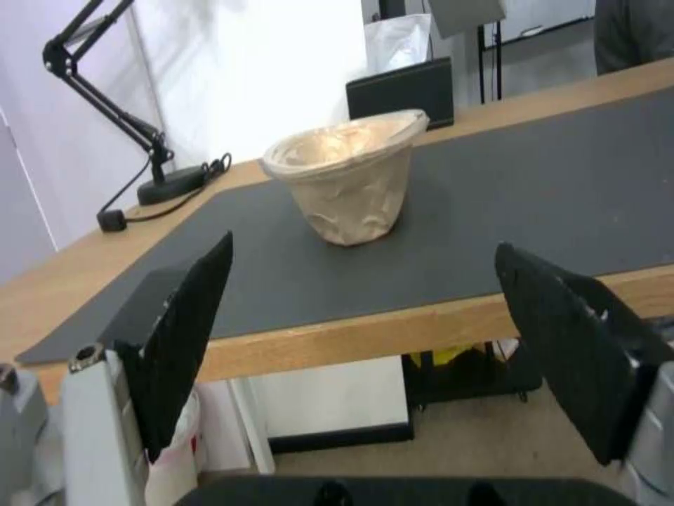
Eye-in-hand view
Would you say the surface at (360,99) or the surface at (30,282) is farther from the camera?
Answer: The surface at (360,99).
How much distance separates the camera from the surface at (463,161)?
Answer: 437 mm.
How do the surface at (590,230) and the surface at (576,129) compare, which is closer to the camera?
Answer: The surface at (590,230).
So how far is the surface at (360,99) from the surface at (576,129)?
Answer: 347 mm.
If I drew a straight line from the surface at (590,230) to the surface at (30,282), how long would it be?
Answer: 633 mm.
